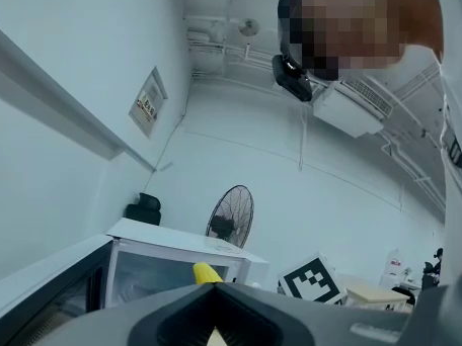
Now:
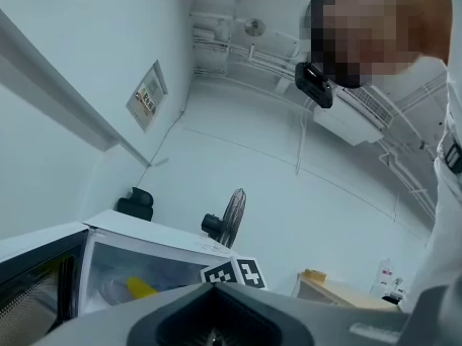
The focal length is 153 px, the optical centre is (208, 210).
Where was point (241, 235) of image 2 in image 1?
[253, 234]
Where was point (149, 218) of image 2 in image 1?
[158, 222]
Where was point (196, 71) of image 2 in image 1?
[193, 74]
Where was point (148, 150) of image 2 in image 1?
[152, 155]
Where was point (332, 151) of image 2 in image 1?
[334, 144]
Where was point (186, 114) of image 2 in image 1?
[187, 118]
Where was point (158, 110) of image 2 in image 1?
[160, 116]
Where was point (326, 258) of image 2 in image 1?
[334, 252]
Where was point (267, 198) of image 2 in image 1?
[273, 196]
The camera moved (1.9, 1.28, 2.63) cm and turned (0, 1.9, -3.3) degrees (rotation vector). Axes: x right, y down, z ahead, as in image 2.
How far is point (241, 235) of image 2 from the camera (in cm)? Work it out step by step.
Same point in image 1: (253, 234)
Lens distortion: small
Corrected for the turn = (253, 234) rotated by (0, -1.9, 3.3) degrees = (246, 236)
Disparity in x = 246 − 241 = 5 px, too small to triangulate
Estimated depth ≈ 179.2 cm
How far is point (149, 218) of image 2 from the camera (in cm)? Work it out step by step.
Same point in image 1: (158, 222)
Lens distortion: small
Corrected for the turn = (158, 222) rotated by (0, -1.9, 3.3) degrees = (152, 219)
Disparity in x = 152 − 149 = 3 px, too small to triangulate
Estimated depth ≈ 171.0 cm
